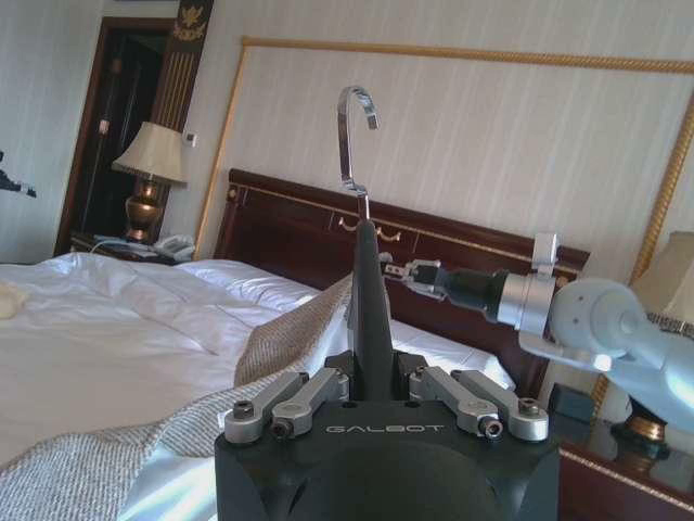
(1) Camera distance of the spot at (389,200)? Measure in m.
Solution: 2.167
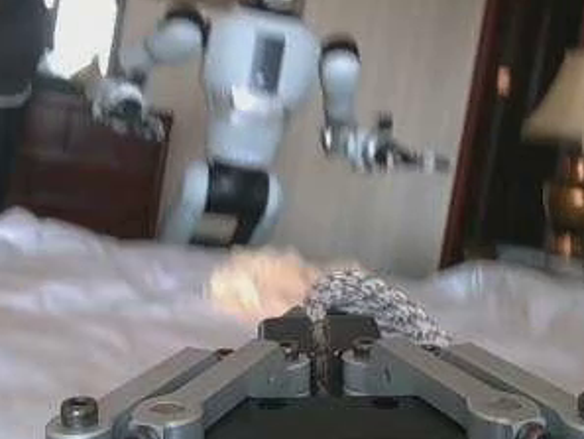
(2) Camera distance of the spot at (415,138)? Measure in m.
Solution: 4.034
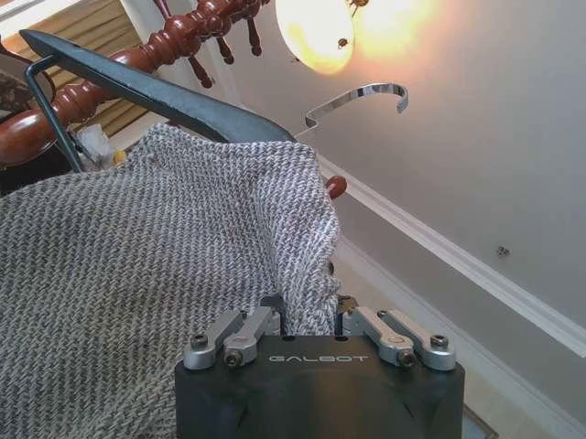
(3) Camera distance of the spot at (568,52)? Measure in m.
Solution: 1.403
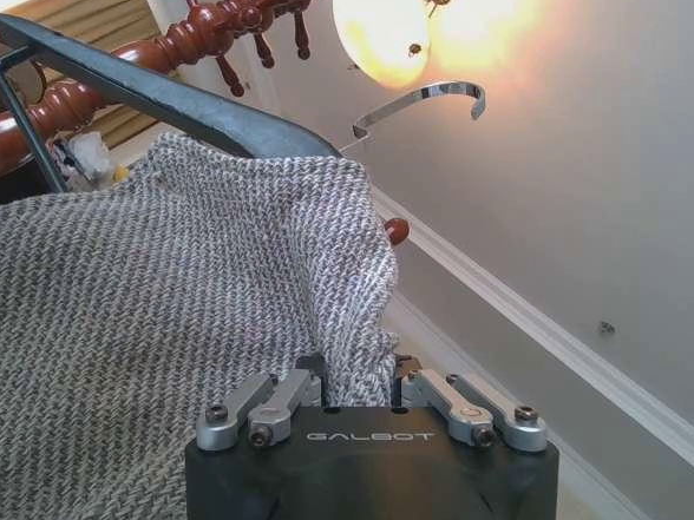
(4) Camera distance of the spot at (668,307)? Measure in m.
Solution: 2.050
